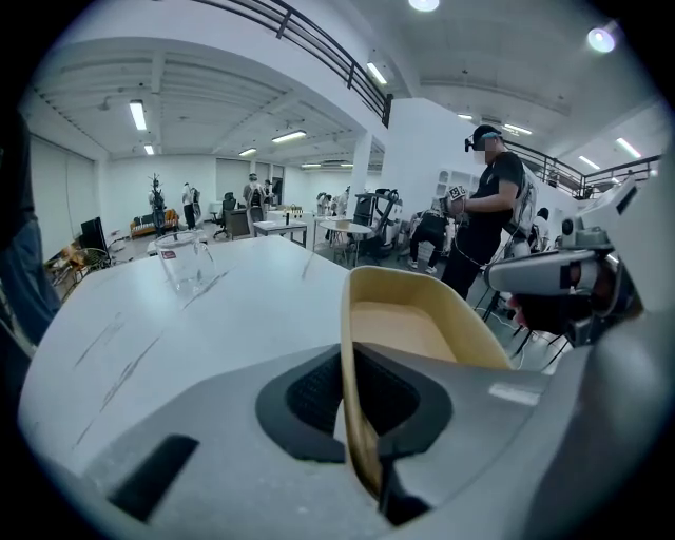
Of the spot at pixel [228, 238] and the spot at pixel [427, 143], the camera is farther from the spot at pixel [228, 238].
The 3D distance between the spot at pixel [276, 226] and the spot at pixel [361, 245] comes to 4.0 feet.
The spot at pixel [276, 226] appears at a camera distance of 6.4 feet.
